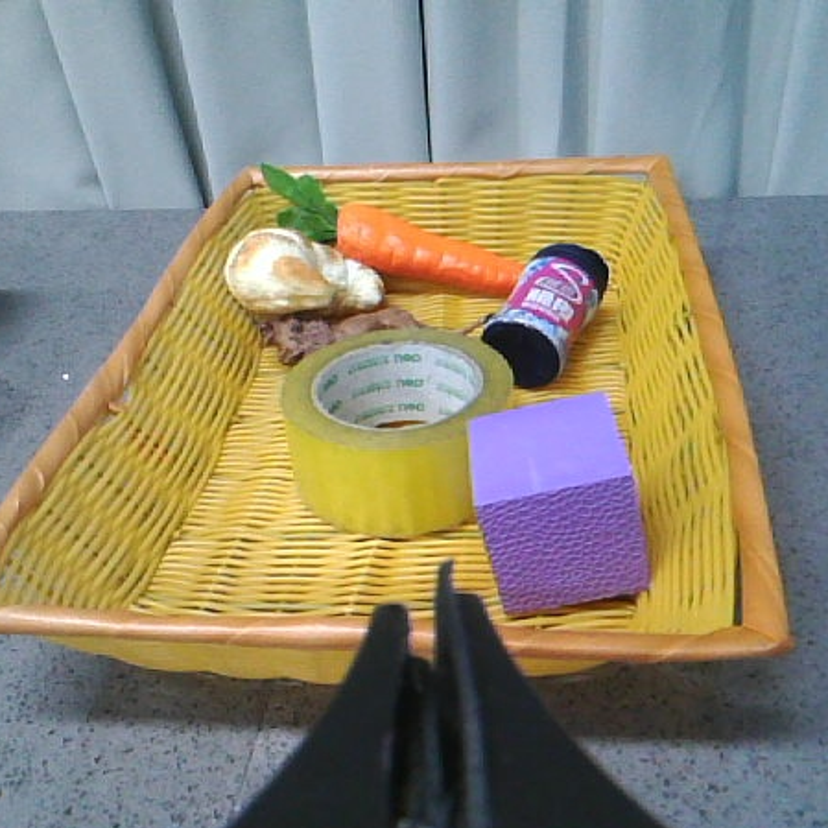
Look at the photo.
In millimeters, how far is the tape from the fingertips along x, y and z, given camera axes x right, y down, z forward? Positive values mean it lies in that axis's positive direction from the fingertips.
Answer:
-21, -40, 360
